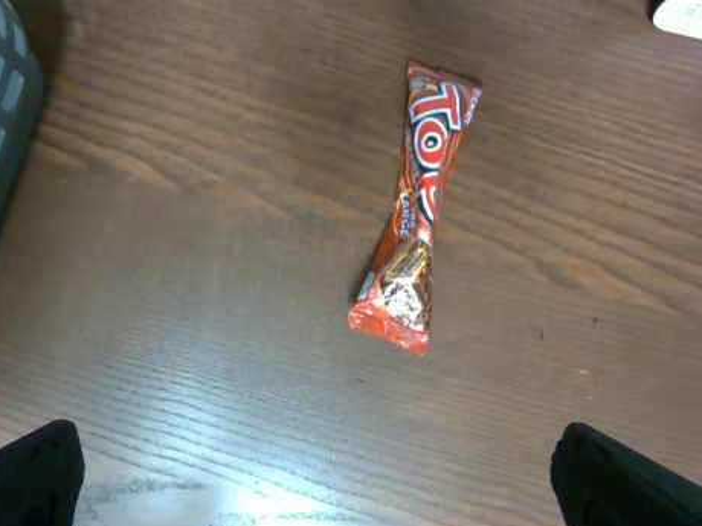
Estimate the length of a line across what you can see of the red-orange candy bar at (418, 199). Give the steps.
Real span ≈ 17.0 cm
Opposite edges: (386, 338), (449, 74)
Span in the image = √((449 - 386)² + (338 - 74)²) = 271 px
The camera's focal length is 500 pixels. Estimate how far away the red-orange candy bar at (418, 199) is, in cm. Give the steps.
Distance = focal length × real span / span in the image = 500 × 17.0 / 271 = 31.4 cm
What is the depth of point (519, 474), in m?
0.332
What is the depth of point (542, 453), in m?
0.332
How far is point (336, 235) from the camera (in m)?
0.325
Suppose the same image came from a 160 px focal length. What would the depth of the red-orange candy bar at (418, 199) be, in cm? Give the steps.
Distance = focal length × real span / span in the image = 160 × 17.0 / 271 = 10.0 cm
